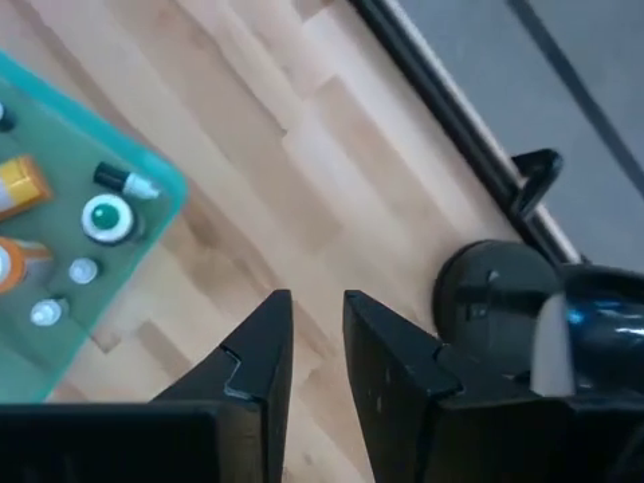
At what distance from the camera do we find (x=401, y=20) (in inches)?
16.31

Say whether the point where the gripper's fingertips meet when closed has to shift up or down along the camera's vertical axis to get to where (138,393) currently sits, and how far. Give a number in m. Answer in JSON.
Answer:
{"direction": "down", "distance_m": 0.104}

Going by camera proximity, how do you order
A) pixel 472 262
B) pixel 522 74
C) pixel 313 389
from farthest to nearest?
1. pixel 522 74
2. pixel 472 262
3. pixel 313 389

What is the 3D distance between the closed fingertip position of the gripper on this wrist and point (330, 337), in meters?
0.29

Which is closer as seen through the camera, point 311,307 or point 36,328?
point 36,328

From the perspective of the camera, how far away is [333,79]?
402mm

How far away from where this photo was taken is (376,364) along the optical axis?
0.283 feet

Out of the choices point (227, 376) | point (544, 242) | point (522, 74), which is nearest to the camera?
point (227, 376)

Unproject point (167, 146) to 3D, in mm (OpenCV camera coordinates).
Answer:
(-128, -78, 352)

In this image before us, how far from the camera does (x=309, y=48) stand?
15.57 inches

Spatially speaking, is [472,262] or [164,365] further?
[472,262]

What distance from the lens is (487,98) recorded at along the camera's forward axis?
149.6cm

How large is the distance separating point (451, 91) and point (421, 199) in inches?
4.10

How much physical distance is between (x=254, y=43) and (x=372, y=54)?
4.43 inches

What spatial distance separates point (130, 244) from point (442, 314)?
0.28 metres

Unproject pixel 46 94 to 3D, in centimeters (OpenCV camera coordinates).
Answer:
(-21.6, -11.5, 32.3)

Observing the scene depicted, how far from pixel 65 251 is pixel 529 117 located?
158.7 cm

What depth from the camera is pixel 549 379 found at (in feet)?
0.67

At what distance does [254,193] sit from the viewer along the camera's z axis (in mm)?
374

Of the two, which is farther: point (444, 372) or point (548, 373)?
point (548, 373)

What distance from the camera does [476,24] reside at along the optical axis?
1.50 m

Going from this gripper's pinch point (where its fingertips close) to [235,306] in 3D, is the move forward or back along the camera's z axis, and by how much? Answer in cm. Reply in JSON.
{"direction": "forward", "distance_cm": 25.5}

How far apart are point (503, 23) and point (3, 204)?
167.1 centimetres

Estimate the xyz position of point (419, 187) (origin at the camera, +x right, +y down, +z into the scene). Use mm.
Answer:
(92, -52, 425)

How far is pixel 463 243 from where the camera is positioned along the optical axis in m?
0.44

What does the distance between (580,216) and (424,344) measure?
1768 mm

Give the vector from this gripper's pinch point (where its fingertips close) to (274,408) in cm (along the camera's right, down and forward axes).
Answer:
(-0.8, 0.6, -4.8)
